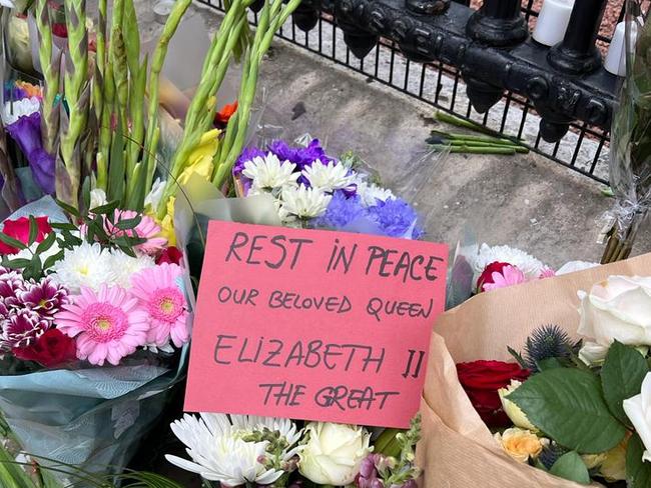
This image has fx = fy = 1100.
[request] Depth estimate for the green leaf seen at column 570, row 409, please. Round it.
[reply] 90 centimeters
[request] Depth estimate for the surface at column 25, row 294, please. Round it.
[reply] 105 centimeters
[request] Depth estimate for the surface at column 214, row 321, please. Round it.
[reply] 105 centimeters
[request] Depth estimate for the surface at column 7, row 301, please. Round it.
[reply] 105 centimeters
[request] Depth estimate for the white candle seen at column 619, row 49, please. Round it.
[reply] 174 centimeters
